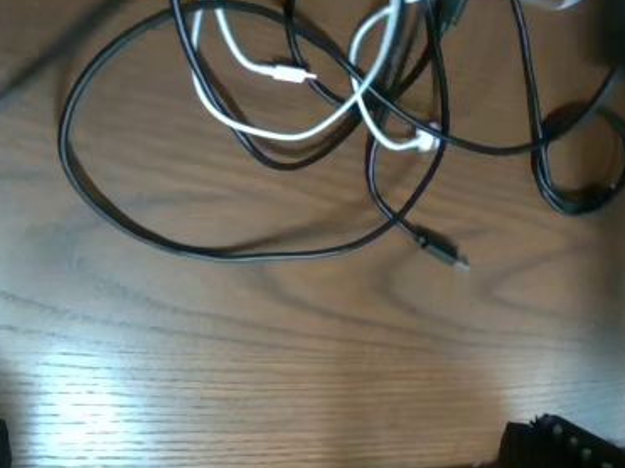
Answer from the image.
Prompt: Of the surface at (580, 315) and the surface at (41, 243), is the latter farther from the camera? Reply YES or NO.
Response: NO

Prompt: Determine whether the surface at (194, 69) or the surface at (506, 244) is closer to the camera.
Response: surface at (194, 69)

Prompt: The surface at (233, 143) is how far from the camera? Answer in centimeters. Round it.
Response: 31

